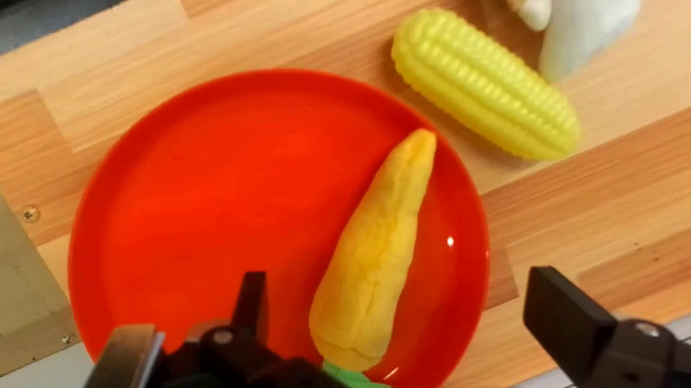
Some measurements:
(1) Measure longest side of the corn near (487,86).
Solution: 9.2 cm
(2) Checking: how far is the corn near (487,86) from my camera right now?
Solution: 19.4 cm
(3) In the actual world, the corn near (487,86) is how far from the red plate near (207,188)?
Solution: 12.9 cm
